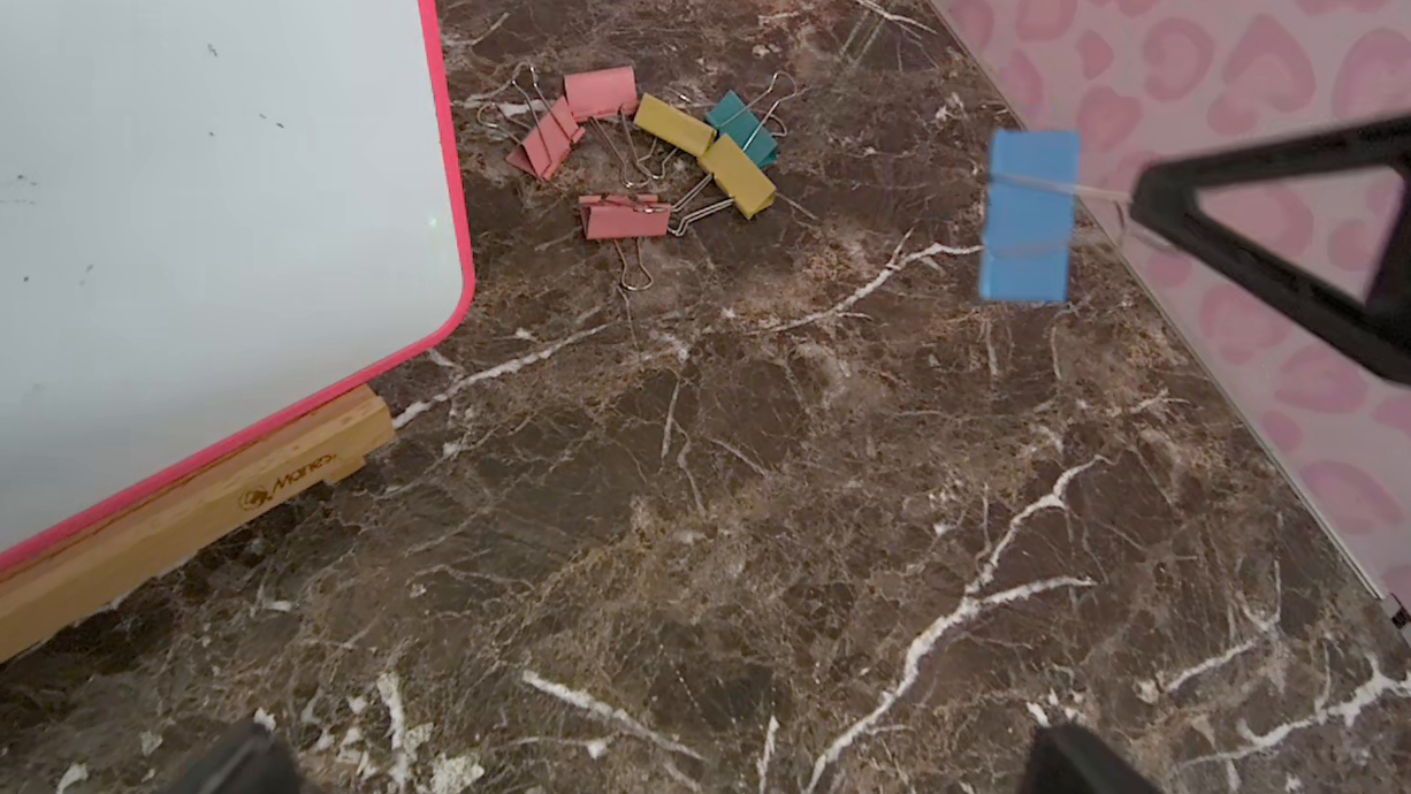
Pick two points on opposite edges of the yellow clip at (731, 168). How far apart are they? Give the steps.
Real span ≈ 5.2 cm
Edges: (711, 145), (765, 208)
Span in the image = √((765 − 711)² + (208 − 145)²) = 83 px
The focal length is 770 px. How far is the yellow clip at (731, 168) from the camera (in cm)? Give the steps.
Distance from the camera = focal length × real span / span in the image = 770 × 5.2 / 83 = 48.2 cm
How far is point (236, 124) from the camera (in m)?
0.241
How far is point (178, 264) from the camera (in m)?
0.248
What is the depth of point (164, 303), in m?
0.250
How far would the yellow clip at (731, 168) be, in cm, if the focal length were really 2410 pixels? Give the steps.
Distance from the camera = focal length × real span / span in the image = 2410 × 5.2 / 83 = 151.0 cm
